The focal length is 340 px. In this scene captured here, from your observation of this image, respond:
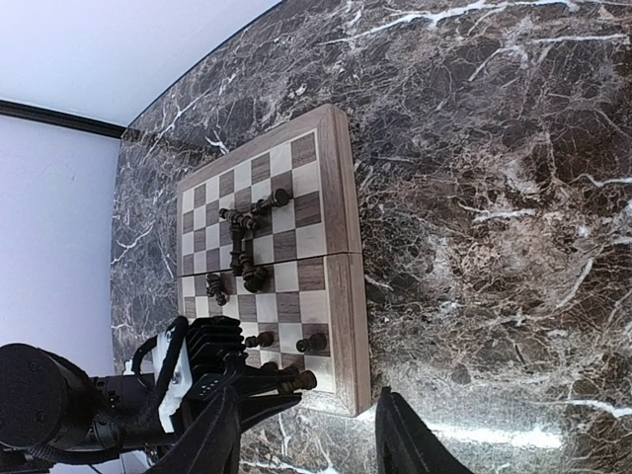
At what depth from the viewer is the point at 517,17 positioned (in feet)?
0.678

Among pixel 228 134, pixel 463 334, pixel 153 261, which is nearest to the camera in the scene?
pixel 463 334

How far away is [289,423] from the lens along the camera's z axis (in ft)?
1.103

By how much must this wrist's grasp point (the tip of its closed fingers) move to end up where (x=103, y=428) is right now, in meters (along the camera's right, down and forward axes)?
(-0.137, 0.075, 0.080)

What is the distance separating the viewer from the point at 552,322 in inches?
7.42

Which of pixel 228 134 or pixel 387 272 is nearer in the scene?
pixel 387 272

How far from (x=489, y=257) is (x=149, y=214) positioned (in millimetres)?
582

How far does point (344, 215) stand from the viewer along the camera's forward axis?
0.285m

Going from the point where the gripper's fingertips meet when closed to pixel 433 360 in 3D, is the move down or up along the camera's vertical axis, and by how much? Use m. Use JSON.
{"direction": "down", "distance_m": 0.046}

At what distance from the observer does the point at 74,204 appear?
73.5cm

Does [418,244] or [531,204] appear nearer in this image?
[531,204]

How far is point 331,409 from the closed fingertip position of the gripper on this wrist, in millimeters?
208

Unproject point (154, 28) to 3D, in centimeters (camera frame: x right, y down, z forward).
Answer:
(-26.1, -35.9, 46.3)

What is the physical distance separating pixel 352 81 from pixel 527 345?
0.287 meters

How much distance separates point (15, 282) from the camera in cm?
59.6

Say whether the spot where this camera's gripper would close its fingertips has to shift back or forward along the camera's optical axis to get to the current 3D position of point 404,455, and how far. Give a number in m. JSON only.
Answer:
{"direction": "back", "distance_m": 0.025}

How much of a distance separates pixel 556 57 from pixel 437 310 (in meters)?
0.226

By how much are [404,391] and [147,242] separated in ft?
1.748

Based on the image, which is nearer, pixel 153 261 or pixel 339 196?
pixel 339 196

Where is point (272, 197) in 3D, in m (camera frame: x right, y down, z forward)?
(-0.033, -0.038, 0.323)

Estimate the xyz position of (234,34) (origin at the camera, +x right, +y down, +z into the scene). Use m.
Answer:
(-0.123, -0.348, 0.498)

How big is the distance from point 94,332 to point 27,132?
55.2 centimetres

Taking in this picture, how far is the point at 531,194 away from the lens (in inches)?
8.09

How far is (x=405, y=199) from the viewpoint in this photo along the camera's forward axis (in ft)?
0.899

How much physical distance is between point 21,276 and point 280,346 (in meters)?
0.723

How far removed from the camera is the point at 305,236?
30.8 centimetres

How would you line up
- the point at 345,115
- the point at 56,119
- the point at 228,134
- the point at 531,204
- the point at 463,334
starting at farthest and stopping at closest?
the point at 56,119, the point at 228,134, the point at 345,115, the point at 463,334, the point at 531,204
